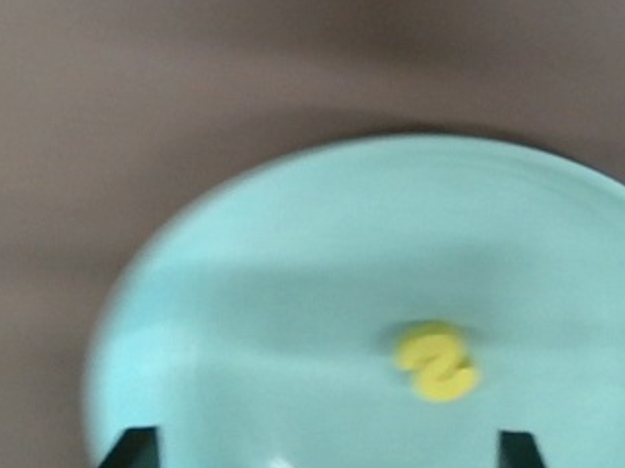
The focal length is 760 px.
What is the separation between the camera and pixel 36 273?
24.3 cm

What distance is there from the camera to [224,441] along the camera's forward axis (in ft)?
0.838

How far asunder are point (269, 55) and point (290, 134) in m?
0.023

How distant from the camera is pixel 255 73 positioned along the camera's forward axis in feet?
0.676

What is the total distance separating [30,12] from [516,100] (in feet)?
0.435

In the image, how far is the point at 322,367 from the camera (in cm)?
24.1

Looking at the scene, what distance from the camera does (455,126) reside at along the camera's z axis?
20.5cm

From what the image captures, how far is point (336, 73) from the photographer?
0.203 metres

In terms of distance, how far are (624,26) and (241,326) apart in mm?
139

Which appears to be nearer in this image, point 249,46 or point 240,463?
point 249,46

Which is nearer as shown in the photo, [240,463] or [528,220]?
[528,220]

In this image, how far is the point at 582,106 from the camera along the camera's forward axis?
0.198 m

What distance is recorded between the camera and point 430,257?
0.220 metres

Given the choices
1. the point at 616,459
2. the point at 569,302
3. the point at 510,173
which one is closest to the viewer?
the point at 510,173

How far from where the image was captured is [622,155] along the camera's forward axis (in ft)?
0.665

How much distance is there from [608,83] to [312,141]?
82mm

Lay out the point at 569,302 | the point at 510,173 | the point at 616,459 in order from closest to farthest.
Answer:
the point at 510,173, the point at 569,302, the point at 616,459

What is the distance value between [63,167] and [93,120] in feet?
0.059

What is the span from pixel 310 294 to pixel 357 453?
0.202ft

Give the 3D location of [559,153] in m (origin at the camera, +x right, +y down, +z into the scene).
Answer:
(0.069, -0.022, 0.205)

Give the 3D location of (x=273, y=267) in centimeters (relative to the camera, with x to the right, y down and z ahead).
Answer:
(-1.1, 0.9, 22.6)

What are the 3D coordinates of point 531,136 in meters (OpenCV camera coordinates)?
(0.061, -0.027, 0.204)

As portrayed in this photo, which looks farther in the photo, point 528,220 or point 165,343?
point 165,343
